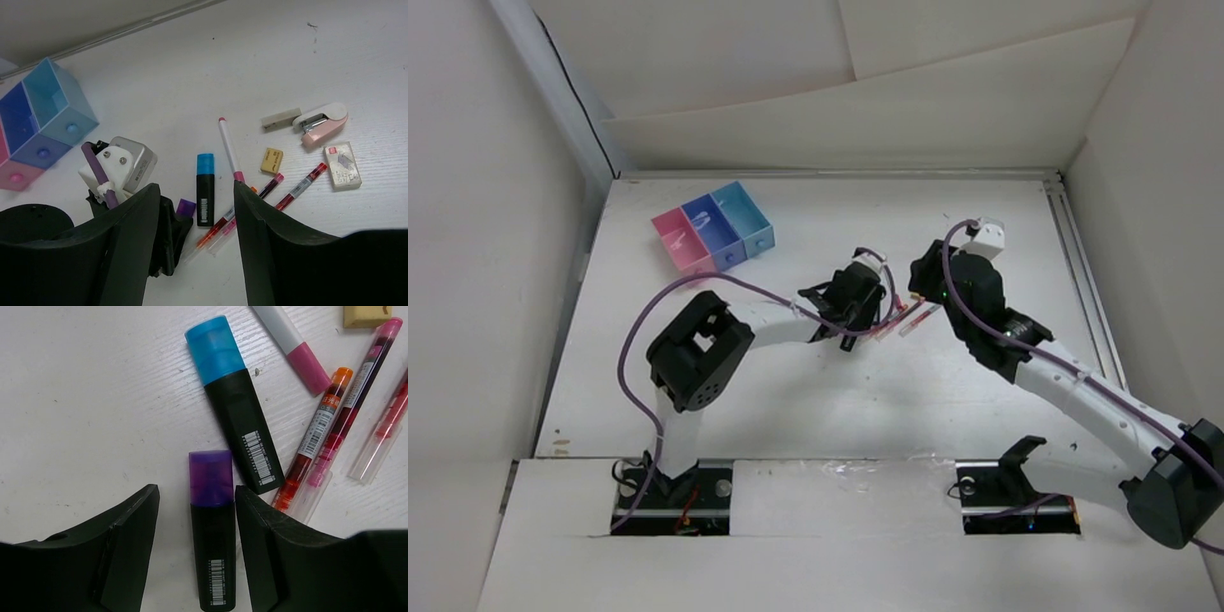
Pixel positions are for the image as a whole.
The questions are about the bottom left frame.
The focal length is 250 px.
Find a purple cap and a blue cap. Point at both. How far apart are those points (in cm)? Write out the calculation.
Purple cap: pixel (211, 478), depth ≈ 14.7 cm
Blue cap: pixel (217, 351), depth ≈ 13.8 cm
Gap across the image ≈ 7.1 cm
Depth gap = 14.7 - 13.8 = 0.9 cm
Distance = sqrt(gap across the image^2 + depth gap^2) = sqrt(7.1^2 + 0.9^2) = 7.2 cm
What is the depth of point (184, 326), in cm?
15.2
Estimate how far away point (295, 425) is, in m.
0.159
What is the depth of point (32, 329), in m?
0.152
